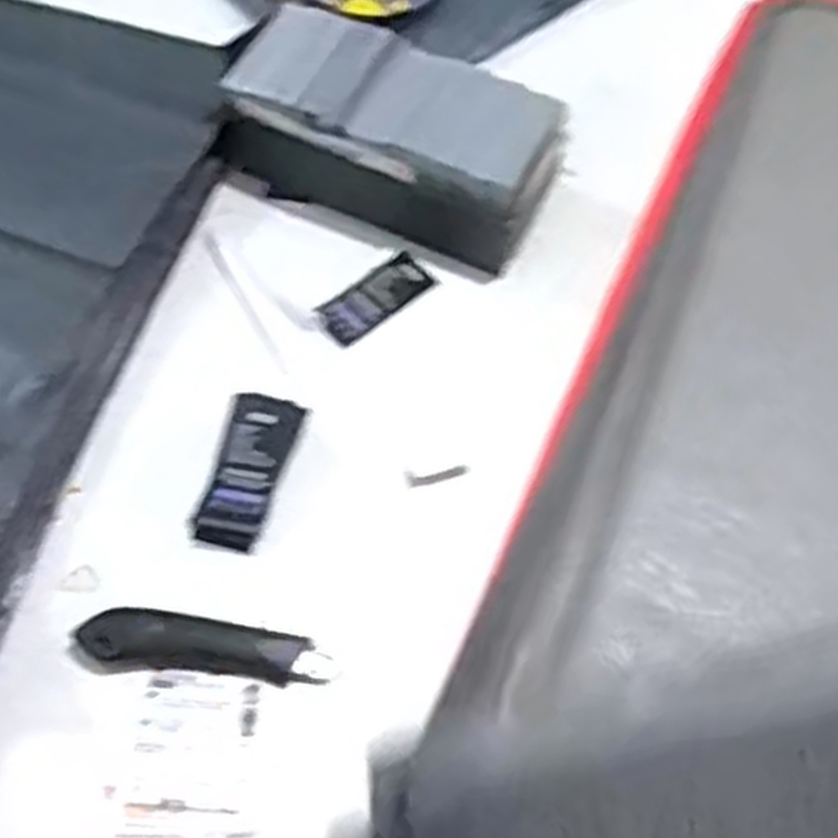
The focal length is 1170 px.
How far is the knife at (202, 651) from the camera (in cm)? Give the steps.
Edges: (72, 638), (330, 661)
Real span across the line of sight ≈ 15.3 cm
Span in the image = √((330 − 72)² + (661 − 638)²) = 259 px
Distance = focal length × real span ÷ span in the image = 1170 × 15.3 ÷ 259 = 69.1 cm
